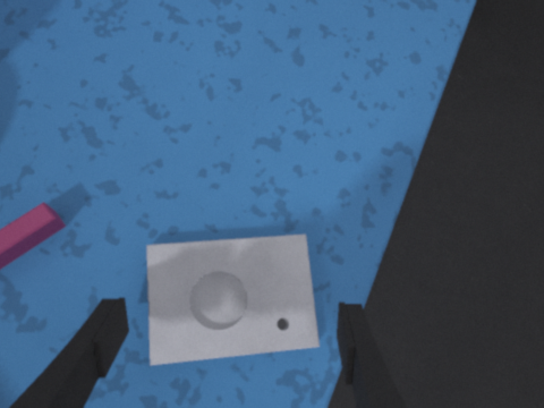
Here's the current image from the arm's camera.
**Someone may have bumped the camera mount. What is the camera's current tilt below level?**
about 72°

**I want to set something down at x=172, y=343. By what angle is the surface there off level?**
about 0°

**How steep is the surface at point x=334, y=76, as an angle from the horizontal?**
about 0°

